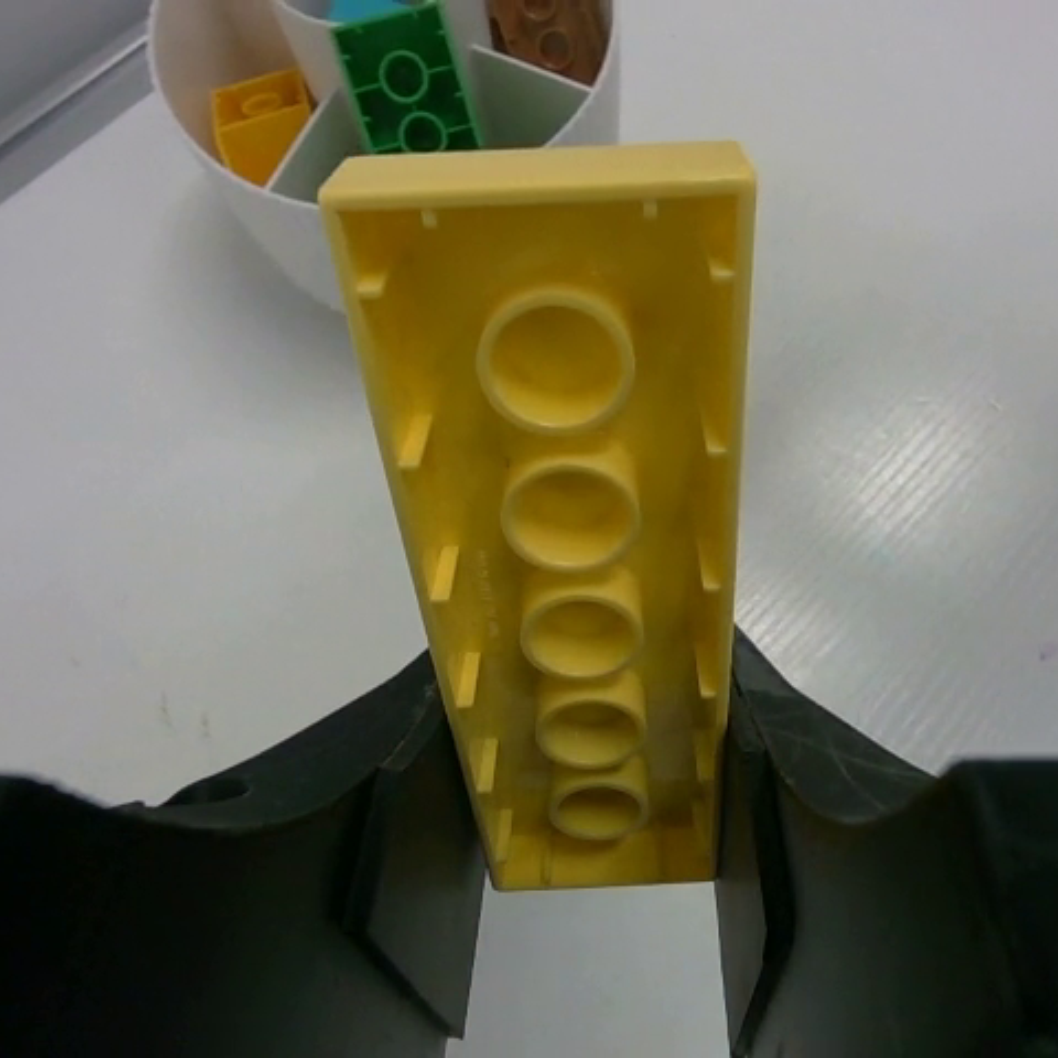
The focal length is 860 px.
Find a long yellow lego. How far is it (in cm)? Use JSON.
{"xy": [549, 298], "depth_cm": 7.7}
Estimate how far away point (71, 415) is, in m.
0.33
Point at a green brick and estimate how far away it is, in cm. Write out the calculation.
Location: (402, 71)
Edge pixels: (355, 103), (462, 70)
Size in pixels = √((462 − 355)² + (103 − 70)²) = 112 px
Physical size ≈ 3.1 cm
Depth = focal length × physical size ÷ size in pixels = 860 × 3.1 ÷ 112 = 23.8 cm
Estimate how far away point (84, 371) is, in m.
0.34
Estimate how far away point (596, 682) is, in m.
0.11
